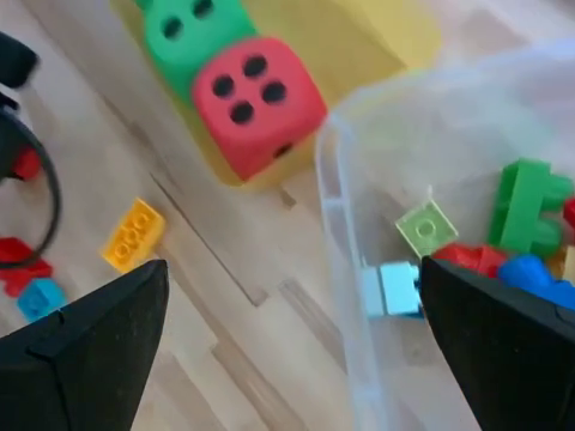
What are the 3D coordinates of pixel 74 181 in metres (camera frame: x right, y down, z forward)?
(-0.220, -0.035, 0.390)

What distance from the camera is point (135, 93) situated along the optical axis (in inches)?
15.21

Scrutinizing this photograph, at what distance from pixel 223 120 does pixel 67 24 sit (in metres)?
0.295

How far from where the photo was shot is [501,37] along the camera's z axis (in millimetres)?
316

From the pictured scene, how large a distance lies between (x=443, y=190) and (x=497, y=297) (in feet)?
0.809

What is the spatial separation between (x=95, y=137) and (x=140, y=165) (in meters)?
0.065

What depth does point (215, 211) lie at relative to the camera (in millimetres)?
352

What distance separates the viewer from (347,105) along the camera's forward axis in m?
0.185

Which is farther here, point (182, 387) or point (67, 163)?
point (67, 163)

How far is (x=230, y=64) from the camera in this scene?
0.270 m

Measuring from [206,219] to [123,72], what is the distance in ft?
0.603

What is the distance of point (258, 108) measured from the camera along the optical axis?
0.260 metres

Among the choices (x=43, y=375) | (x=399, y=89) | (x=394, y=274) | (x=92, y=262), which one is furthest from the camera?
(x=92, y=262)

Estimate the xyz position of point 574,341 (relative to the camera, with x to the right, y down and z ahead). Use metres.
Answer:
(0.046, 0.020, 0.064)

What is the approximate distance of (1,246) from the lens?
1.209 feet

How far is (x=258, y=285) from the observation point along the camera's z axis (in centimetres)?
33.6

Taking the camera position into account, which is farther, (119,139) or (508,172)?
(119,139)
